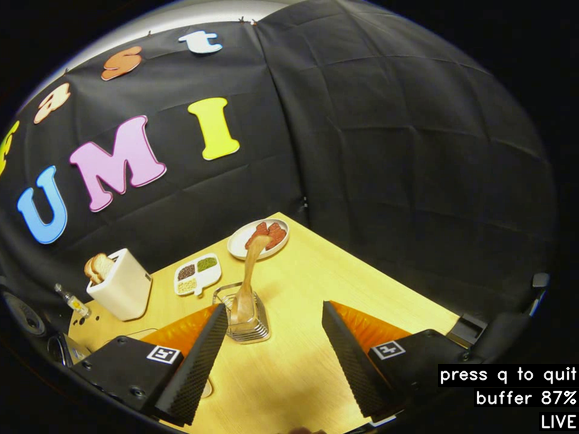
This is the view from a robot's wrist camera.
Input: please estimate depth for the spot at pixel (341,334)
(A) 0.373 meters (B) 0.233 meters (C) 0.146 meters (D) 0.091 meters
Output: D
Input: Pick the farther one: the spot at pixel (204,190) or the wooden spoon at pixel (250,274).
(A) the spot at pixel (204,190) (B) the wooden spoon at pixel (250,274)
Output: A
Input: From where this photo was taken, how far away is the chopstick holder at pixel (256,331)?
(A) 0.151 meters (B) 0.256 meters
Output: B
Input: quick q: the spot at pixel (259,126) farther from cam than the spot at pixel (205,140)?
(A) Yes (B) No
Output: A
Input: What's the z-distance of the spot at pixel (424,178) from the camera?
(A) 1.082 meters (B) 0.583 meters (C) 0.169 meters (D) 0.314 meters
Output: B
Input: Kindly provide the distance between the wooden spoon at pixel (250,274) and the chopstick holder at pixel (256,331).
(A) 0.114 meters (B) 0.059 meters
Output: A
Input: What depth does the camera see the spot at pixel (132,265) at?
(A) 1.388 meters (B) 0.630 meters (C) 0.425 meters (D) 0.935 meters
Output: C
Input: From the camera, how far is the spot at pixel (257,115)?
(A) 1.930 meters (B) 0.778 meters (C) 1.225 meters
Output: B
